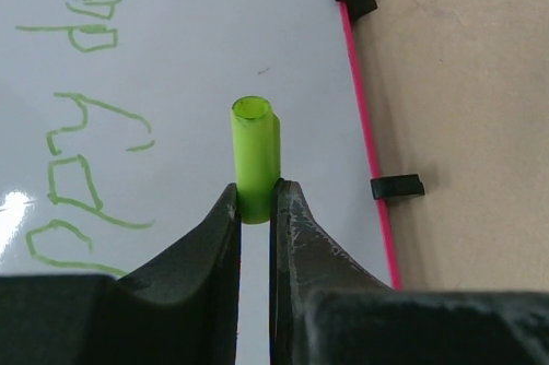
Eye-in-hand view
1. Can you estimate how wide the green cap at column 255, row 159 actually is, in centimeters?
1.3 centimeters.
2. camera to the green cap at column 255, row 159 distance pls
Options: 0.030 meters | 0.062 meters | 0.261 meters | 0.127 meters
0.127 meters
